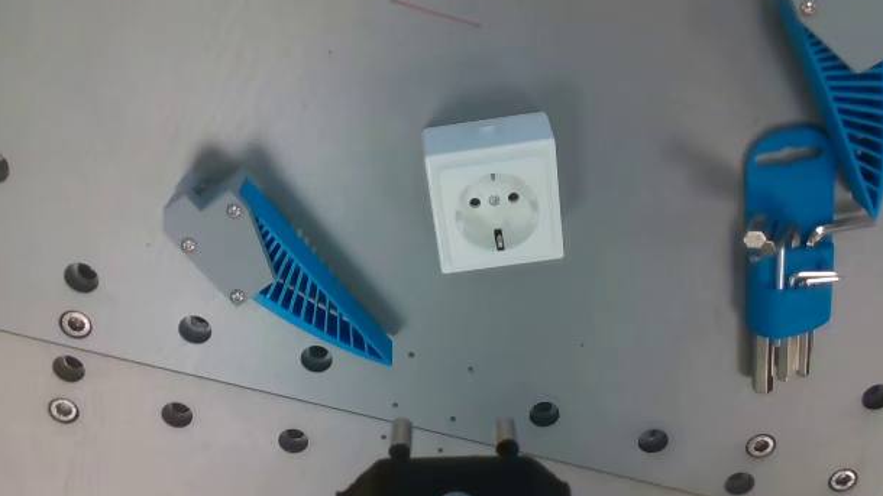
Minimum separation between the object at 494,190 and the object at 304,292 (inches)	2 in
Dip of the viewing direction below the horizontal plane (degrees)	67°
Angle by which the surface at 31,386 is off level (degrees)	0°
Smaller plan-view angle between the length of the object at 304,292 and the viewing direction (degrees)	34°
